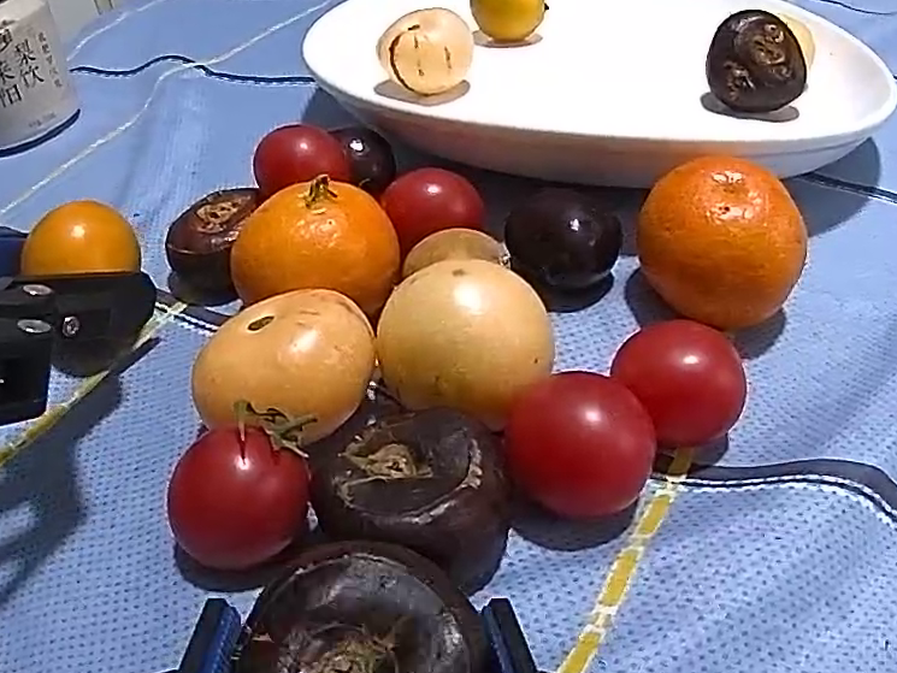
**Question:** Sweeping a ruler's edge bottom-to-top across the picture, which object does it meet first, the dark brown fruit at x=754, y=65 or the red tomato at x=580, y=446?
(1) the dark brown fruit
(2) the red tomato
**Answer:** (2) the red tomato

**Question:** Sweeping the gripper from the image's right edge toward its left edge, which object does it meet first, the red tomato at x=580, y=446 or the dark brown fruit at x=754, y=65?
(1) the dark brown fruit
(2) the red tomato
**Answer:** (1) the dark brown fruit

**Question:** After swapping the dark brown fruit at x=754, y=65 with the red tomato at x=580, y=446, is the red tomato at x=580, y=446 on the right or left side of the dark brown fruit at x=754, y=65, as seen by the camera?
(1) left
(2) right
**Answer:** (2) right

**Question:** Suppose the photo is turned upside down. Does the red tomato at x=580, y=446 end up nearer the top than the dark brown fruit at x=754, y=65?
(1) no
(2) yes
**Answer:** (2) yes

